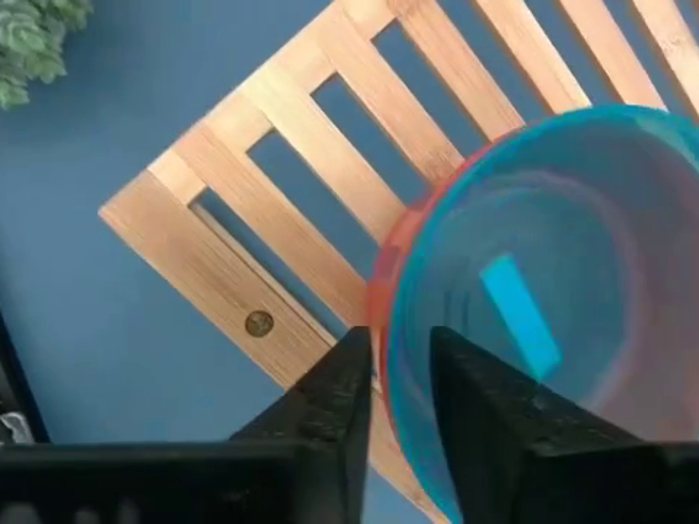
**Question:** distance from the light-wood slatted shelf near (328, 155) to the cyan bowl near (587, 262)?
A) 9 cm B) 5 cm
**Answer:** A

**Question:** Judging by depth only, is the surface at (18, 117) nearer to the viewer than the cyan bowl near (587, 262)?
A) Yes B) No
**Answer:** B

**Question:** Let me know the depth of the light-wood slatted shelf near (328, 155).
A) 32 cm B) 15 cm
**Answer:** B

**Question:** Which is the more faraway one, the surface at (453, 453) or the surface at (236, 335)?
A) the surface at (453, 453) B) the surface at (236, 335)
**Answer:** B

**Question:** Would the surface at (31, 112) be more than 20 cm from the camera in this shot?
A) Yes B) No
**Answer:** A

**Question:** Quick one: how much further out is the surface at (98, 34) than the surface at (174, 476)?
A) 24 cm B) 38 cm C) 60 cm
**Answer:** A

